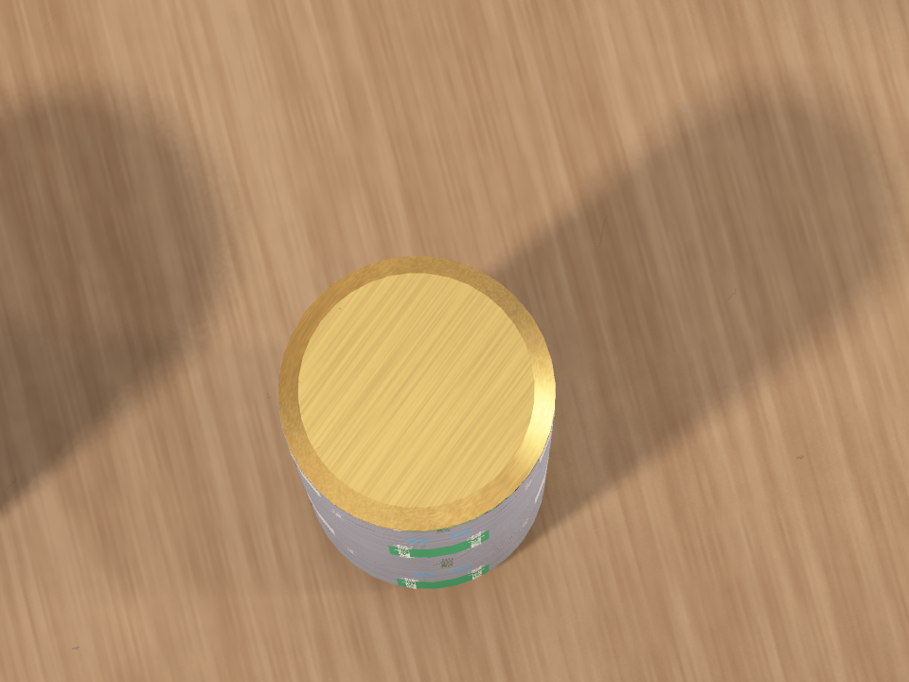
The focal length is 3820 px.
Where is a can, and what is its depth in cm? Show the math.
Pixel: (419, 419)
Edge pixels: (297, 465), (554, 375)
Apparent size = √((554 − 297)² + (465 − 375)²) = 272 px
Real size ≈ 5.2 cm
Distance from the camera = focal length × real size / apparent size = 3820 × 5.2 / 272 = 73.0 cm
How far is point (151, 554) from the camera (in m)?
0.85
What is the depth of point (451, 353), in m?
0.73
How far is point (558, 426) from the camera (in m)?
0.86
